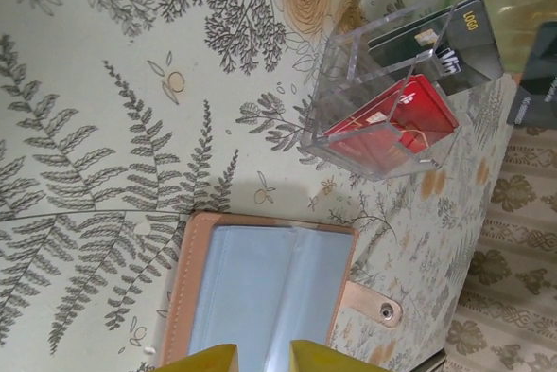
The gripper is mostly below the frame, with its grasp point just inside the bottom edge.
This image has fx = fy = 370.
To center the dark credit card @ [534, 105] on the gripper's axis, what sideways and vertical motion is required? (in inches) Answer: Right 5.6 in / up 1.8 in.
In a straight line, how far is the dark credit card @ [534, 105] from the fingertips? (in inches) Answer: 7.7 in.
